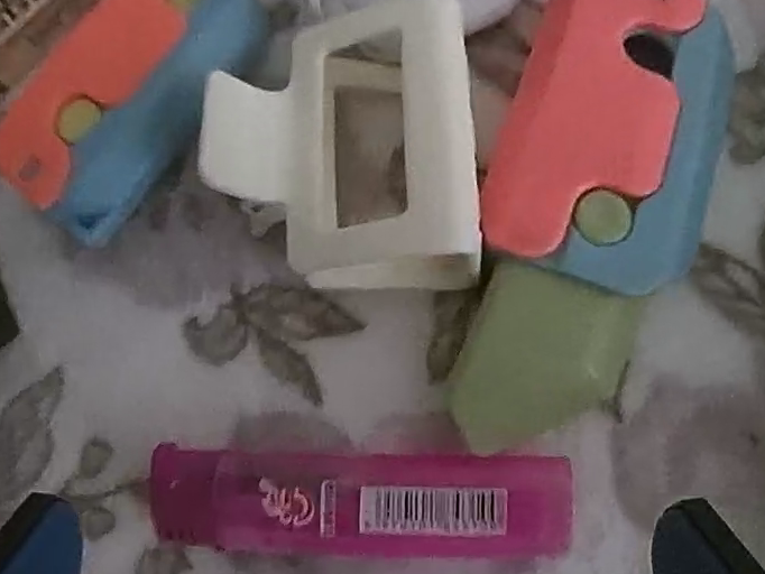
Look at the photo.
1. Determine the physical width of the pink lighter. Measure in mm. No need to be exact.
19
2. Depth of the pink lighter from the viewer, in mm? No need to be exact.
118
